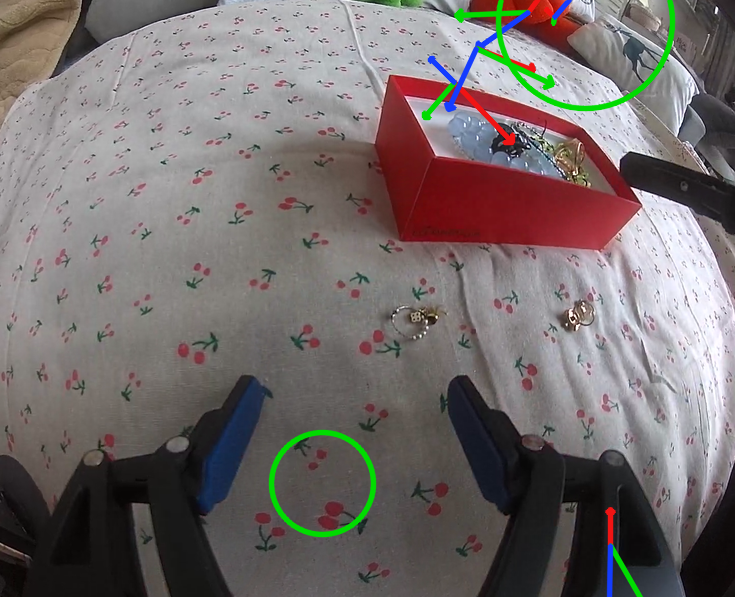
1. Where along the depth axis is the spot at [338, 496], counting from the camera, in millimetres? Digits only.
101
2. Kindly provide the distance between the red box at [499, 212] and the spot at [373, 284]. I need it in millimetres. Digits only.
78
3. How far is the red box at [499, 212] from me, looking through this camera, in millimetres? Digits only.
152
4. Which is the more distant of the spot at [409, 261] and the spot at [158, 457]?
spot at [409, 261]
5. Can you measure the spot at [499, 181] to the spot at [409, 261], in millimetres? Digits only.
61
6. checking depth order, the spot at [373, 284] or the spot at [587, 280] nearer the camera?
spot at [373, 284]
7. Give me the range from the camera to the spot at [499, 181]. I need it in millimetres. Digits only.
132
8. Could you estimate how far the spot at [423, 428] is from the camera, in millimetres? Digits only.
120
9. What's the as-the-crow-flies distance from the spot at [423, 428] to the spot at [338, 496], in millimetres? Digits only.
44
